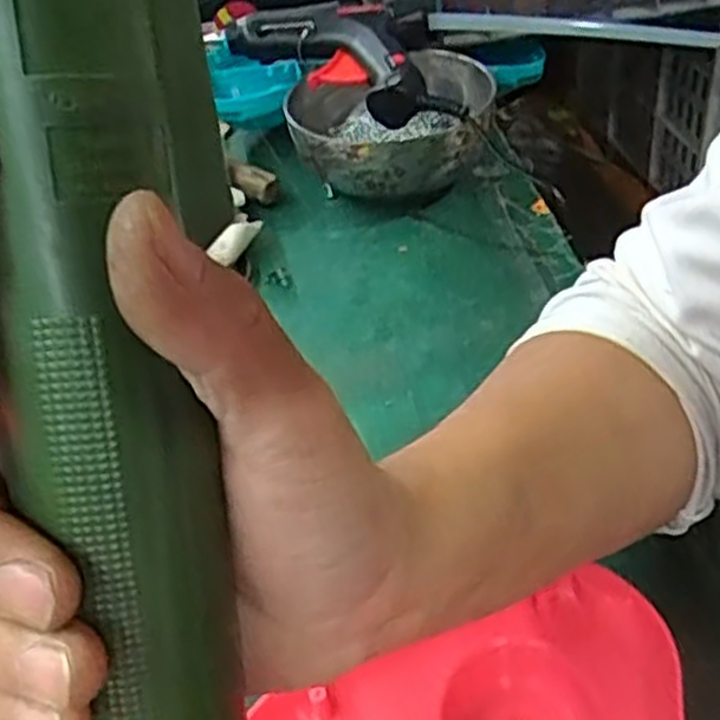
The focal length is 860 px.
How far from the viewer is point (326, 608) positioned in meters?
0.197

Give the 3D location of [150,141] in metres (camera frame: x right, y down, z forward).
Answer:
(-0.039, -0.041, 0.162)

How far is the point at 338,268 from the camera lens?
0.569 metres

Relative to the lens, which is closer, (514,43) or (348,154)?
(348,154)

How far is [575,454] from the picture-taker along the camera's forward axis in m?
0.272

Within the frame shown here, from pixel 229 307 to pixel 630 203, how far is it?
2.801 ft

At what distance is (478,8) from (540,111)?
0.401 m

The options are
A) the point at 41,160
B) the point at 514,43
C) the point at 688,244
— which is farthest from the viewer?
the point at 514,43

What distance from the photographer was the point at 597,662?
31.7 cm

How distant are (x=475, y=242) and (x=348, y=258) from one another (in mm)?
86

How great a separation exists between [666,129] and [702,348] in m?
0.701

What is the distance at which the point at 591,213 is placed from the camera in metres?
0.930

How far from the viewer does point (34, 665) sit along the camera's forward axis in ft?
0.519

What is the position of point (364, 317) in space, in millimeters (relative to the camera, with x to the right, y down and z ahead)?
(3, -26, 533)

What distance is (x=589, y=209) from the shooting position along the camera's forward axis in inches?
36.66

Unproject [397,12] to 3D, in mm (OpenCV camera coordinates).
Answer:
(28, -252, 623)

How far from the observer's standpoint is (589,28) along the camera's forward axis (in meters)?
0.661

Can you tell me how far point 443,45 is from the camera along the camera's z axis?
0.643 metres

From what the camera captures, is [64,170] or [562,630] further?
[562,630]

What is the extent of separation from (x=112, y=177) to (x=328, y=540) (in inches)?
3.36

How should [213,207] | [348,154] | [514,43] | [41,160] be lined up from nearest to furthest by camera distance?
[41,160] < [213,207] < [348,154] < [514,43]

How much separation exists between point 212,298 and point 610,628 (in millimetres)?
234

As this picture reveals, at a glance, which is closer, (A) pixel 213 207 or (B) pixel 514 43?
(A) pixel 213 207
